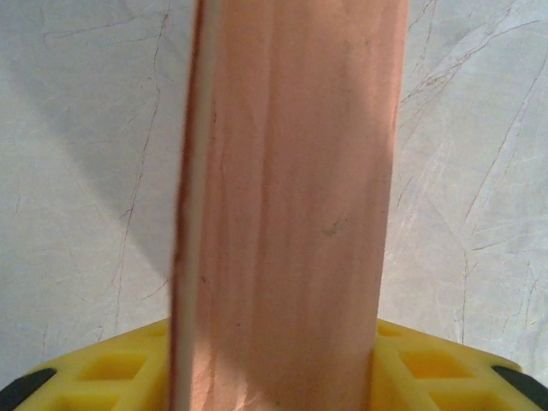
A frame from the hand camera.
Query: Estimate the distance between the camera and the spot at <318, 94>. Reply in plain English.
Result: About 0.064 meters.
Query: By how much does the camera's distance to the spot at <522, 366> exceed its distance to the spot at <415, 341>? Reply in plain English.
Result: Estimated 0.113 meters.
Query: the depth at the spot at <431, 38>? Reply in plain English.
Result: Estimated at 0.175 meters.
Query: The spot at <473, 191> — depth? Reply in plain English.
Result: The camera is 0.180 meters from the spot at <473, 191>.
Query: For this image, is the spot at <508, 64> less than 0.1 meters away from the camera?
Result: Nope.
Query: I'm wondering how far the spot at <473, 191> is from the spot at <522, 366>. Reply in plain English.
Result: 0.103 meters
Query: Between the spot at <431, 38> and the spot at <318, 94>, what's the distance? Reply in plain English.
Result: Estimated: 0.150 meters.
